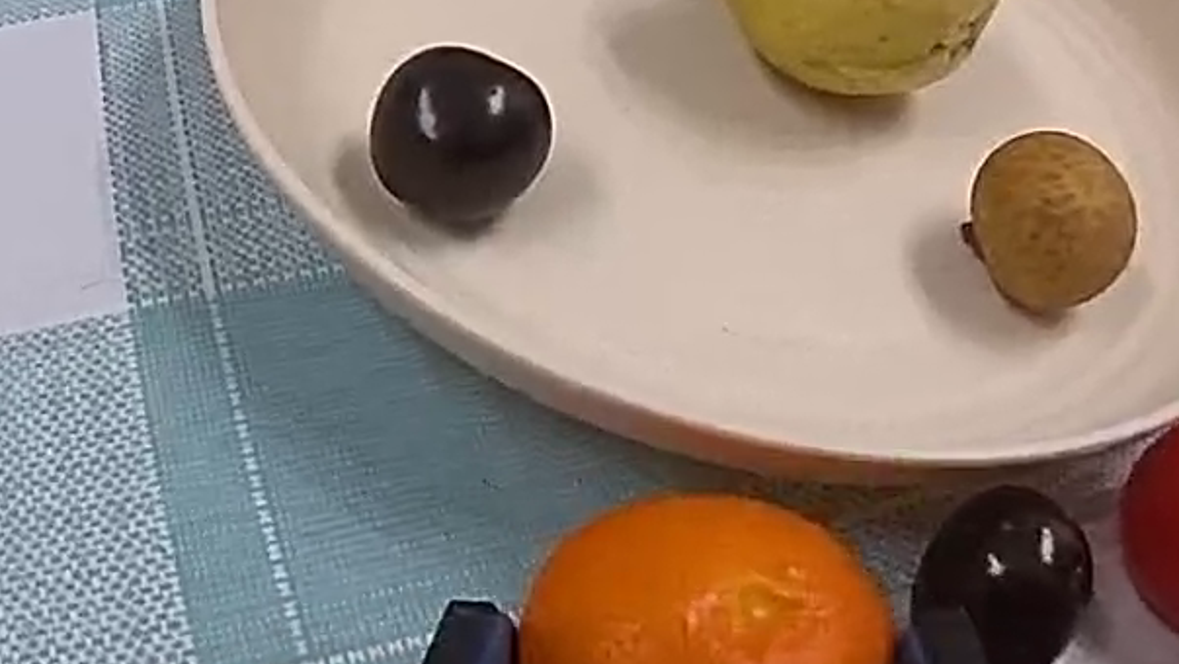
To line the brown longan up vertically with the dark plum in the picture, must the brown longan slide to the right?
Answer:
No
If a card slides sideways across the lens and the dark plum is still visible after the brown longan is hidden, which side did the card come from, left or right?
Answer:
Right
